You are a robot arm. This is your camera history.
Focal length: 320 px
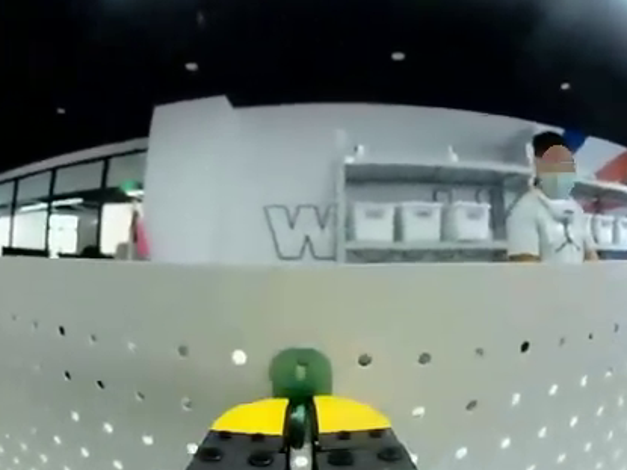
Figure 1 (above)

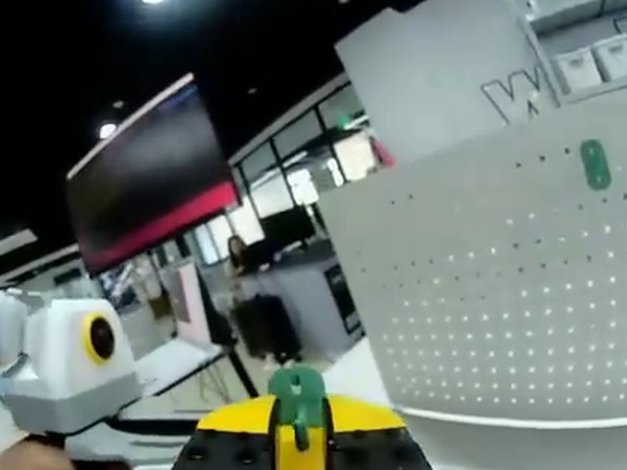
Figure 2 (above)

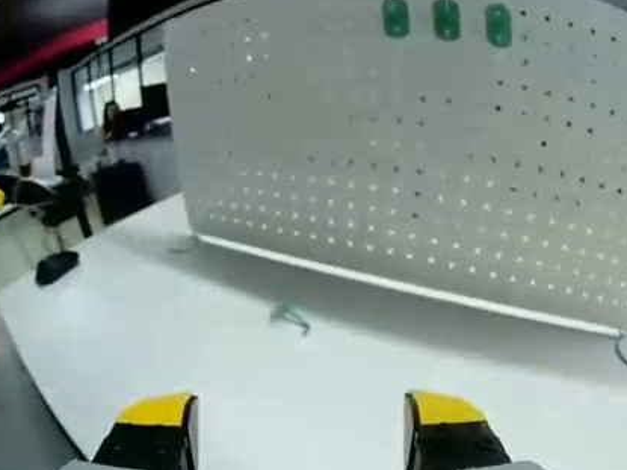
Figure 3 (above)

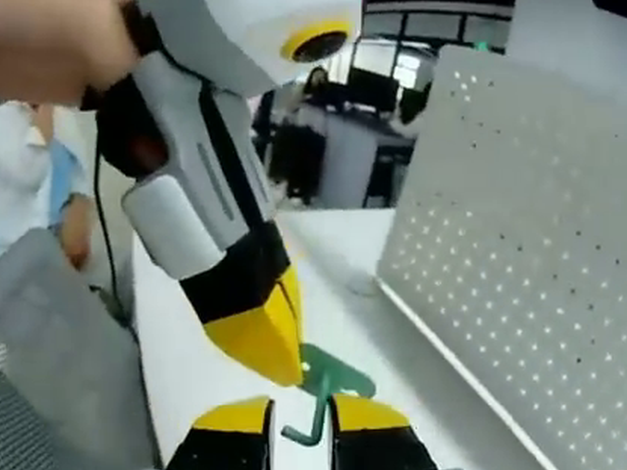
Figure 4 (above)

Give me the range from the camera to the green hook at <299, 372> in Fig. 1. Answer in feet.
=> about 0.4 feet
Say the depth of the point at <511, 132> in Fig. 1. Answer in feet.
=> about 8.7 feet
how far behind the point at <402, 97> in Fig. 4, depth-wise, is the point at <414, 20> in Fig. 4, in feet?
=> about 2.5 feet
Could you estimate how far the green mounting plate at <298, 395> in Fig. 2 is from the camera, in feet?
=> about 0.3 feet
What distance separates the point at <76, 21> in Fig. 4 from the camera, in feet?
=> about 0.2 feet
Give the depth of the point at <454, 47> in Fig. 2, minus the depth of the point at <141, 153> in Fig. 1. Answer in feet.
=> -3.6 feet
